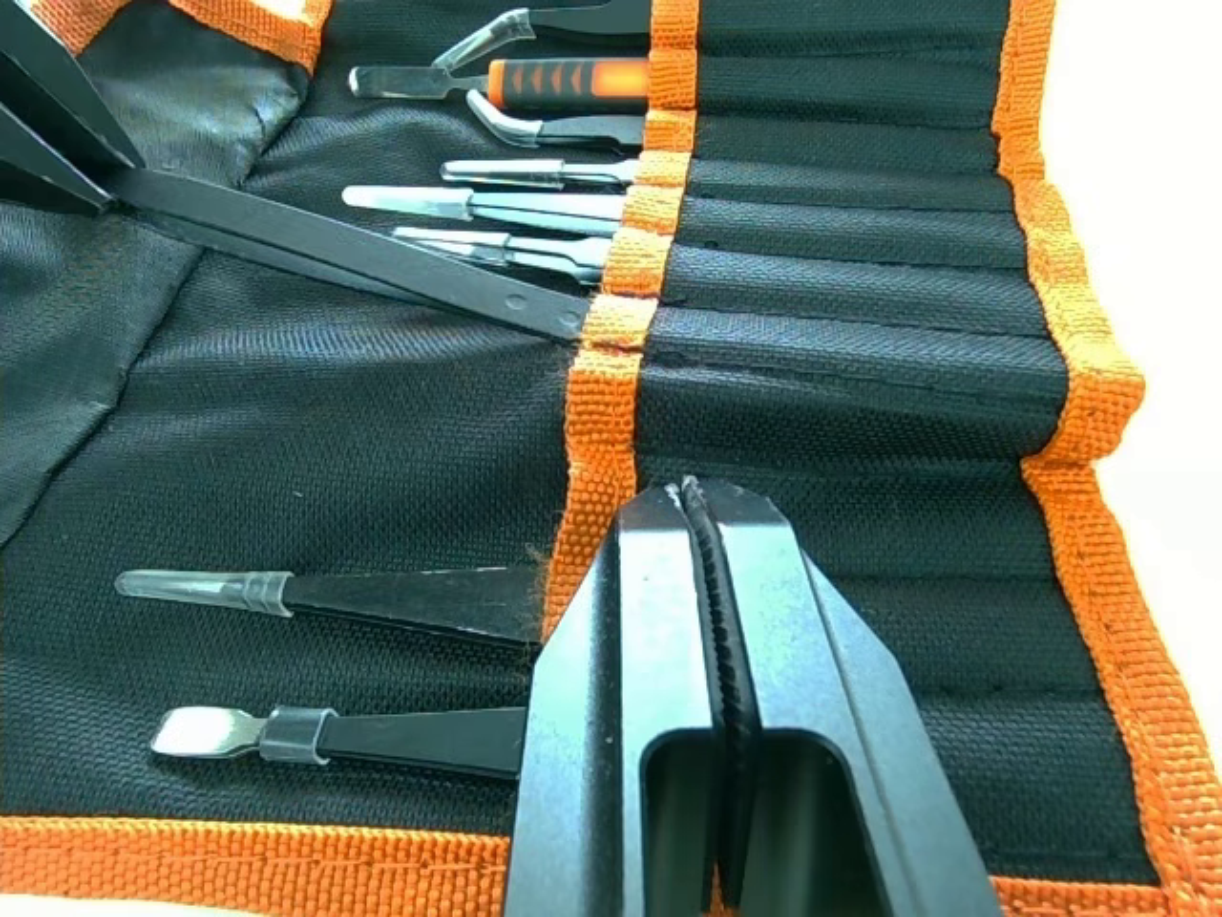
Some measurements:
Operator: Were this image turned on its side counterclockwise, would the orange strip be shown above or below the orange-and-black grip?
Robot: above
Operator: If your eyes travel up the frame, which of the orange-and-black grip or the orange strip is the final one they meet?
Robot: the orange-and-black grip
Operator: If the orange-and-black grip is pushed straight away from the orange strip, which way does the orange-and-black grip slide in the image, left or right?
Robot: left
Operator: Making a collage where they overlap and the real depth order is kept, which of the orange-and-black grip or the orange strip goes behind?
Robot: the orange-and-black grip
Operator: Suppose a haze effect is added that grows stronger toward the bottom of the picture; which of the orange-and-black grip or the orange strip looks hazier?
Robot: the orange strip
